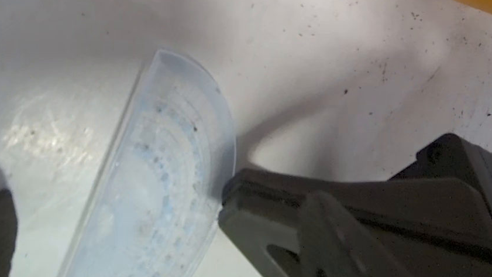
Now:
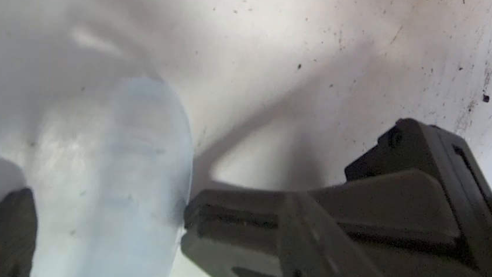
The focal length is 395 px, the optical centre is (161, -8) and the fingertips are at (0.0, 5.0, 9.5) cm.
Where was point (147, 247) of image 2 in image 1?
[187, 217]
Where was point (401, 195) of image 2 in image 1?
[438, 198]
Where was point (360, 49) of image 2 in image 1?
[400, 83]
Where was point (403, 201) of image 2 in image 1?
[440, 202]
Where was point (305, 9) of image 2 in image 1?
[358, 39]
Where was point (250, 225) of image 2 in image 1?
[287, 204]
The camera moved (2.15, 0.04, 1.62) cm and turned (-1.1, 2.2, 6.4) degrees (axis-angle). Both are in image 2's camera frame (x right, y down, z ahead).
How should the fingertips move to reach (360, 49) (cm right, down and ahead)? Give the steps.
In image 1: (400, 83)
Lens distortion: small
With the camera's turn undone = (400, 83) rotated by (1.1, -2.2, -6.4) degrees = (387, 48)
Shift in x = 387 - 360 = 27 px
Pixels from centre = 387 - 161 = 226 px
Depth = (focal length * move right - pixels from centre * move ahead) / shift = (395 * 2.15 - 226 * 1.62) / 27 = (849.25 - 366.12) / 27 = 483.13 / 27 = 17.9 cm
Right of the camera ≈ 9.1 cm
Down from the camera ≈ 2.4 cm
From the fingertips = (right, down, depth) - fingertips = (9.1, 2.4, 17.9) - (0.0, 5.0, 9.5) = (9.1, -2.6, 8.4) cm
Between the fingers? no
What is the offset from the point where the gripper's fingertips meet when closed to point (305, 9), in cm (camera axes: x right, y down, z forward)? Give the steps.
In image 1: (358, 39)
Lens distortion: small
With the camera's turn undone = (358, 39) rotated by (1.1, -2.2, -6.4) degrees = (343, 10)
Shift in x = 343 - 305 = 38 px
Pixels from centre = 343 - 161 = 182 px
Depth = (focal length * move right - pixels from centre * move ahead) / shift = (395 * 2.15 - 182 * 1.62) / 38 = (849.25 - 294.84) / 38 = 554.41 / 38 = 14.6 cm
Right of the camera = (x - centre x) * depth / focal length = (305 - 161) * 14.6 / 395 = 5.3 cm
Down from the camera = (y - centre y) * depth / focal length = (9 - (-8)) * 14.6 / 395 = 0.6 cm
From the fingertips = (right, down, depth) - fingertips = (5.3, 0.6, 14.6) - (0.0, 5.0, 9.5) = (5.3, -4.4, 5.1) cm
Between the fingers? no
